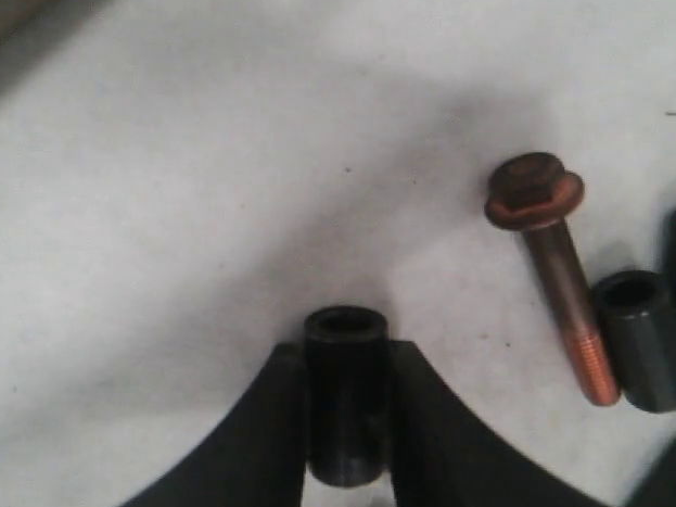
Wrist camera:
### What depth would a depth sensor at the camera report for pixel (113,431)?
12.1 centimetres.

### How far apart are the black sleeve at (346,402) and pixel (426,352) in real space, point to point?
4.0 centimetres.

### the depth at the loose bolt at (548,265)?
12.8 centimetres.

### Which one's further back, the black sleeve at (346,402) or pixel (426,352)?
Pixel (426,352).

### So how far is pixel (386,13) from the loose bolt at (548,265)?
6.9 centimetres.

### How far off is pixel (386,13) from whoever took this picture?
11.0 centimetres.

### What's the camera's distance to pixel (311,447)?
11.2 centimetres.

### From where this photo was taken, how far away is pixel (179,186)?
10.8 centimetres.

